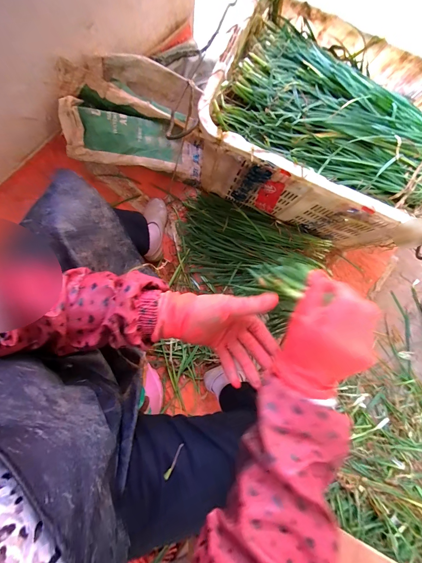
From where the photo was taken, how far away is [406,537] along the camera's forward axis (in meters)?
0.77

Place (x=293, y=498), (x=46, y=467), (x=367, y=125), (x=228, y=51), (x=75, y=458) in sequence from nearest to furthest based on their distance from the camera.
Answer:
(x=46, y=467) < (x=75, y=458) < (x=293, y=498) < (x=228, y=51) < (x=367, y=125)

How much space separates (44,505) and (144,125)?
79.1cm

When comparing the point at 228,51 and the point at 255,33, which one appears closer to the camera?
the point at 228,51

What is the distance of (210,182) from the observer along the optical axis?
774mm

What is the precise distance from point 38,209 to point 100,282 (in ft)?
0.66

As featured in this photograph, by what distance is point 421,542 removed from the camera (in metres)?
0.77

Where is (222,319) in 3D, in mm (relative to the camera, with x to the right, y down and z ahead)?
(12, 41, 300)

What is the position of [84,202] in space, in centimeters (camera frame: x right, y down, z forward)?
(-22.8, -14.5, 42.1)

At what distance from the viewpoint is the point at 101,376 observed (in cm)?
41.0

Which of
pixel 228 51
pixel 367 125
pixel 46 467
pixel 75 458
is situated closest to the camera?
pixel 46 467

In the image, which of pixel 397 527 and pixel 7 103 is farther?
pixel 397 527

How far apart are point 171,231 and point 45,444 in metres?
0.68

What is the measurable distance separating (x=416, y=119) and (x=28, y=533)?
933mm

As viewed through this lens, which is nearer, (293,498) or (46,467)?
(46,467)

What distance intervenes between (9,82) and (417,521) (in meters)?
1.51

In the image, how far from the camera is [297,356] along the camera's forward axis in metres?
0.28

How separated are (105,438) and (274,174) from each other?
1.901 ft

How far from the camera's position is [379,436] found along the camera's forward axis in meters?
0.83

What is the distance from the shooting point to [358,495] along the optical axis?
0.78 meters

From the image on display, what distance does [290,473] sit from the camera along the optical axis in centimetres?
25.3

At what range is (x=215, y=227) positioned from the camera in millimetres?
804

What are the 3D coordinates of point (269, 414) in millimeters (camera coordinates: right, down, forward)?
(59, 136, 277)
